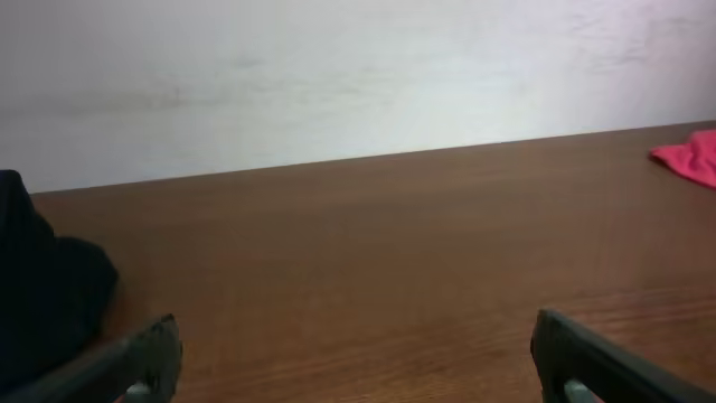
### Can you measure point [624, 317] to point [203, 357], in cm? A rough figure will do.
Going straight from point [624, 317] to point [203, 357] covers 36 cm.

### Depth of point [337, 46] from the viewer, in cm? A rough figure will do.
In this image, the depth of point [337, 46] is roughly 55 cm.

### Checking: how far is point [563, 297] from my camera right now, in cm? A rough figure will do.
Point [563, 297] sits 33 cm from the camera.

### Next: point [624, 317] or point [465, 239], which is closer to the camera?
When point [624, 317] and point [465, 239] are compared by distance to the camera, the closer is point [624, 317].

### Need the closer of point [611, 213] and point [203, 357] to the camera.
Measured from the camera, the closer of point [611, 213] and point [203, 357] is point [203, 357].

### Does point [624, 189] fall at a range of less than 38 cm from the camera? Return a boolean.
false

